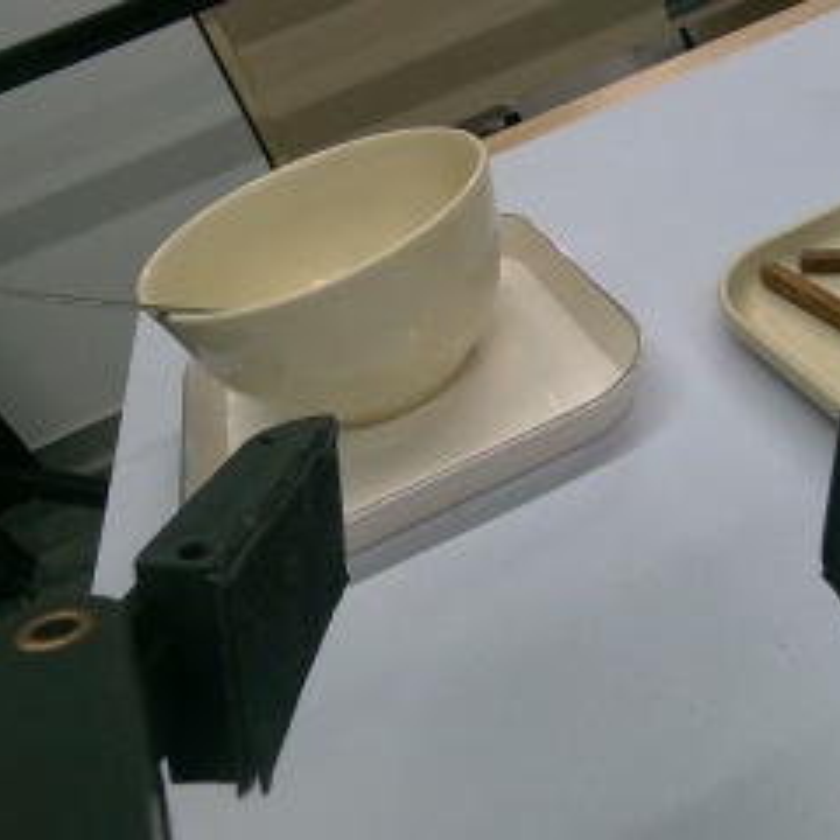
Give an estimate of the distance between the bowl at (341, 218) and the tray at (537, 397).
approximately 11.6 centimetres

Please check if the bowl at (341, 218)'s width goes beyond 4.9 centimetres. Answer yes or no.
yes

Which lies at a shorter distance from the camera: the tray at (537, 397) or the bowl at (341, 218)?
the tray

